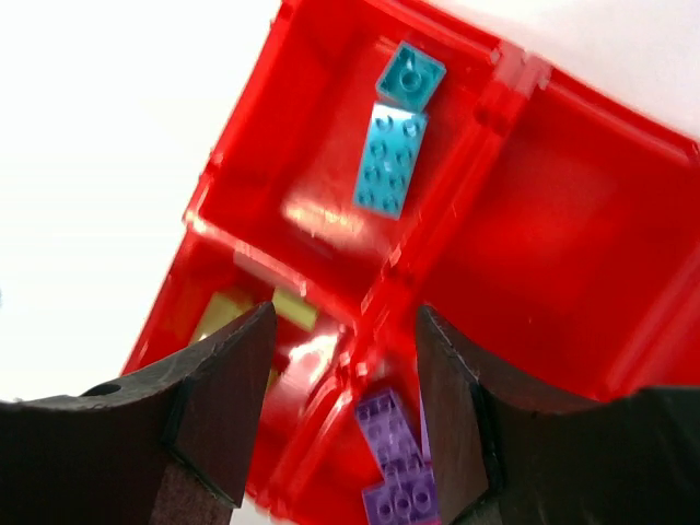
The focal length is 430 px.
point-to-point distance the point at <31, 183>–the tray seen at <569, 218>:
404 mm
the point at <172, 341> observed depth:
278 mm
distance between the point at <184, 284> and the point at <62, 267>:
164 mm
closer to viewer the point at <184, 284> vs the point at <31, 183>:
The point at <184, 284>
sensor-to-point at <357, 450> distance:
324 mm
